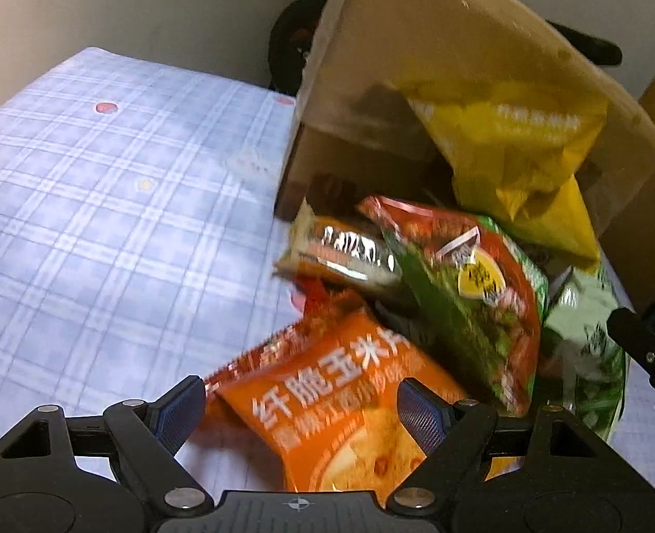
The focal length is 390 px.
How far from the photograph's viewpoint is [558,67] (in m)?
0.208

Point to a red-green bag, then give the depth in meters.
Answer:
[470, 298], 0.182 meters

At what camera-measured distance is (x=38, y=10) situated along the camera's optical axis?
60.6cm

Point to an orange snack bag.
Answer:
[339,407]

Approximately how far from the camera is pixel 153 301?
0.751 ft

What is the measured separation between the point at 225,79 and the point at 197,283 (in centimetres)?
36.1

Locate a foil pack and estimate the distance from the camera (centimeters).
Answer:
(344, 253), 26.0 centimeters

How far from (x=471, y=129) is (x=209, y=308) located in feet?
0.634

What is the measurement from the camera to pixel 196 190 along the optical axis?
0.313 metres

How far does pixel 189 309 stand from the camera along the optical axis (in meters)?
0.235

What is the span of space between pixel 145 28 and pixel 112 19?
0.417 feet

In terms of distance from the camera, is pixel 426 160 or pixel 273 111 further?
pixel 273 111

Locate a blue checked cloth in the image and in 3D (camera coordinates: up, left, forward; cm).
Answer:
[63, 188], at (6.7, 21.2, 26.1)

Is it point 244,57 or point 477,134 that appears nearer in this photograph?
point 477,134

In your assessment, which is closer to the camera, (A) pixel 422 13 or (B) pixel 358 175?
(A) pixel 422 13

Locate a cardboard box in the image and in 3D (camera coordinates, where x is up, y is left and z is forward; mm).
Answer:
(459, 68), at (130, -88, 224)

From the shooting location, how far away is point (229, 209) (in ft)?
1.019

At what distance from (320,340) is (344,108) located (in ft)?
0.515

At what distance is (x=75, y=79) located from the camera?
0.380 meters

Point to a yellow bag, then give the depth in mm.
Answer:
(517, 152), 191 mm

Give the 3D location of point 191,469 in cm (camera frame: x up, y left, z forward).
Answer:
(-10.2, 6.8, 17.0)

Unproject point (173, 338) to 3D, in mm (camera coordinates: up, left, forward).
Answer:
(-42, 91, 217)

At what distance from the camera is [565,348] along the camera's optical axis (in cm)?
19.5
